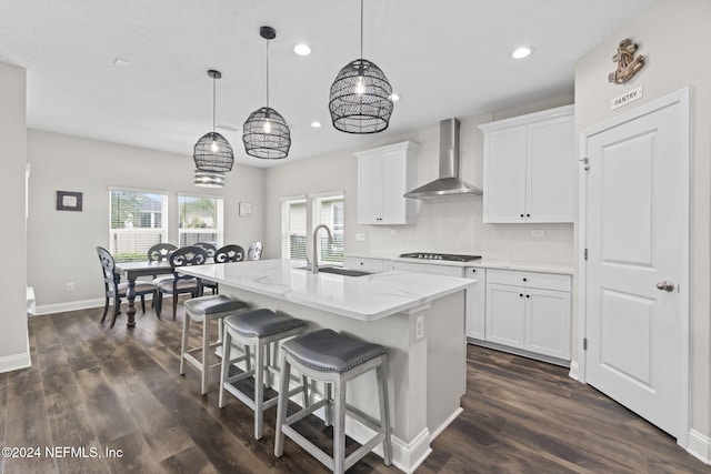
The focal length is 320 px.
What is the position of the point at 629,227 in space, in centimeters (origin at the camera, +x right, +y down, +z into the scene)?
(193, -7, 226)

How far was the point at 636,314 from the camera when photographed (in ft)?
7.26

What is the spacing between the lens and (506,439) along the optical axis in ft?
6.31

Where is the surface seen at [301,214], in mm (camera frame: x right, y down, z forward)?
(-1126, -464, 6699)

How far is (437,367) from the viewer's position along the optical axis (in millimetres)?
1936

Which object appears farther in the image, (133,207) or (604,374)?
(133,207)

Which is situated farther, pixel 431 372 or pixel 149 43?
pixel 149 43

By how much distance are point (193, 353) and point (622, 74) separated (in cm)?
428

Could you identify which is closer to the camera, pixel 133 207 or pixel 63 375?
pixel 63 375

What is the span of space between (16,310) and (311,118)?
3.55 m

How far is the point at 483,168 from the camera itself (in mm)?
3746

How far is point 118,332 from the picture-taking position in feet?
12.6

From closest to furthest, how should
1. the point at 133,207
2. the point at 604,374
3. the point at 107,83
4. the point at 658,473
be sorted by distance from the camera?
the point at 658,473 → the point at 604,374 → the point at 107,83 → the point at 133,207

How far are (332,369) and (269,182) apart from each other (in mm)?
6298

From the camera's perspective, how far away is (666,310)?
1993 mm

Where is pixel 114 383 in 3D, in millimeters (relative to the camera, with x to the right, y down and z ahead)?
(-1929, 1176, 2572)

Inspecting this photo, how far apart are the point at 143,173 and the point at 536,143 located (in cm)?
592

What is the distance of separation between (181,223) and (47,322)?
7.88 feet

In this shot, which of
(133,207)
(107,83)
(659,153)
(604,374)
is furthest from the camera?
(133,207)

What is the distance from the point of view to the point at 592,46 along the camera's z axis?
252 centimetres

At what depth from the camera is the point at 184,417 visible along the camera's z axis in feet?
6.95

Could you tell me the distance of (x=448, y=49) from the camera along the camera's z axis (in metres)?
2.59

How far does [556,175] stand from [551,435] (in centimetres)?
230
